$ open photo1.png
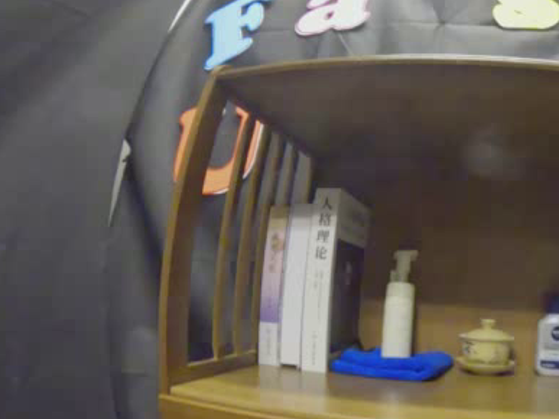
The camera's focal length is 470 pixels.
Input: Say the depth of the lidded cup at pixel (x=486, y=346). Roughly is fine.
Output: 570 millimetres
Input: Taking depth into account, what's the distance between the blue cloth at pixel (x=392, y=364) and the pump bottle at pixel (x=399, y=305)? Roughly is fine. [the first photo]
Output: 133 millimetres
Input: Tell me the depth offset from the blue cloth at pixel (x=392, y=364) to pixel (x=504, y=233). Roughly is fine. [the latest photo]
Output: 109 millimetres
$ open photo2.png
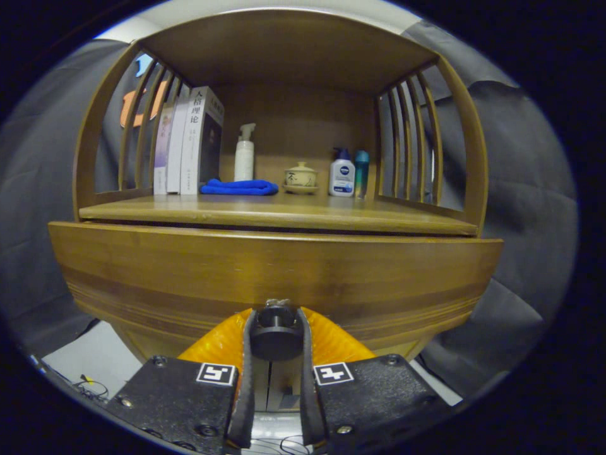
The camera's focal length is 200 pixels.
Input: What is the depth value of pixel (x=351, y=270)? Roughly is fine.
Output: 165 millimetres
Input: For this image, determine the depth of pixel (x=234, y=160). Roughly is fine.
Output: 487 millimetres
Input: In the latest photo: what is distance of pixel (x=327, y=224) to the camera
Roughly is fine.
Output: 180 millimetres
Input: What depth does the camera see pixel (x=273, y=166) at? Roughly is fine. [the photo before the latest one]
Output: 688 millimetres
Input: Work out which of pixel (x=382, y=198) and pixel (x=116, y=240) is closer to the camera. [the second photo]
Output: pixel (x=116, y=240)
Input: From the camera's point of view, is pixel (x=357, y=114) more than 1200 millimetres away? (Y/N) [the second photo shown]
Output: N
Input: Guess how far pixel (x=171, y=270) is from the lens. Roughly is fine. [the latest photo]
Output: 145 millimetres
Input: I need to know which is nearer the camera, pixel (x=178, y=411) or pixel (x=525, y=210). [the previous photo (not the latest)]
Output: pixel (x=178, y=411)
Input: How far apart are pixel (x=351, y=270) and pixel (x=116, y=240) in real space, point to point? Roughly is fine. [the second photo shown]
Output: 222 millimetres
